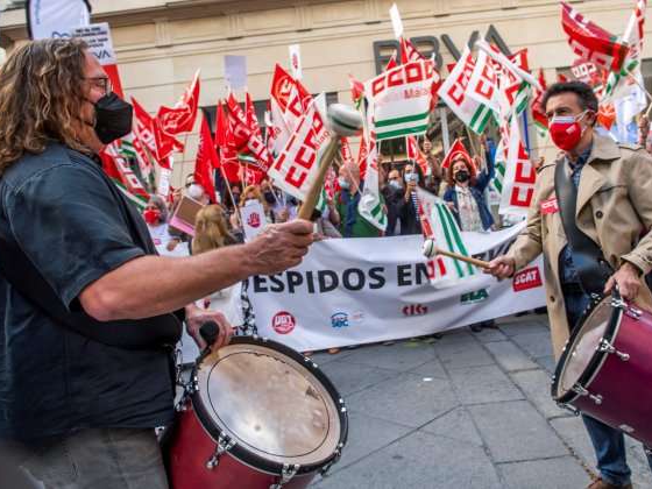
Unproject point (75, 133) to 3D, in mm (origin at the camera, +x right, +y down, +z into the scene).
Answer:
(-649, -288, 1536)

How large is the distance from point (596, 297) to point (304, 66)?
12902 mm

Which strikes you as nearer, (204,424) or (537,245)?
(204,424)

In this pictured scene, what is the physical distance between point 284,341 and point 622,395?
4438mm

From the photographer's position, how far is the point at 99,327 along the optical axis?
4.80 feet

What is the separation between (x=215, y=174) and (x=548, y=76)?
8193 mm

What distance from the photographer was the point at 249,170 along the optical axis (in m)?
9.37

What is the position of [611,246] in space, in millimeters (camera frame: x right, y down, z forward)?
(1272, 8, 2601)

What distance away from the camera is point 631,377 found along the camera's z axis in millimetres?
2129

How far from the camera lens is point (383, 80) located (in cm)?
641

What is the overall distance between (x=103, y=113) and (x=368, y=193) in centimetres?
513

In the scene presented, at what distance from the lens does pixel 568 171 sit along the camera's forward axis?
288cm

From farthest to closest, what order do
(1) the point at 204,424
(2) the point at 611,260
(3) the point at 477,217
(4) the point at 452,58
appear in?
(4) the point at 452,58, (3) the point at 477,217, (2) the point at 611,260, (1) the point at 204,424

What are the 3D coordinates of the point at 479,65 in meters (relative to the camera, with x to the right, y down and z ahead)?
(1.76, -2.06, 6.75)

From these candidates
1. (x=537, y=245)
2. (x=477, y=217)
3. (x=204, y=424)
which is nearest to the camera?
(x=204, y=424)

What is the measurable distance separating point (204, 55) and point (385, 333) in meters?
10.6

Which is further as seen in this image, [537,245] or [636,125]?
[636,125]

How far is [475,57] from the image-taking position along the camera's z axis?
13.8 metres

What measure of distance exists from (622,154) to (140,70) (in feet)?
45.8

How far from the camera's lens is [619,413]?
7.14 ft

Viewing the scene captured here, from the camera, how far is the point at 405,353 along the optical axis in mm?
5929

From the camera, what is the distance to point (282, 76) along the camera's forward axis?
7.99 metres

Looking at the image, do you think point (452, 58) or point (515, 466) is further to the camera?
point (452, 58)
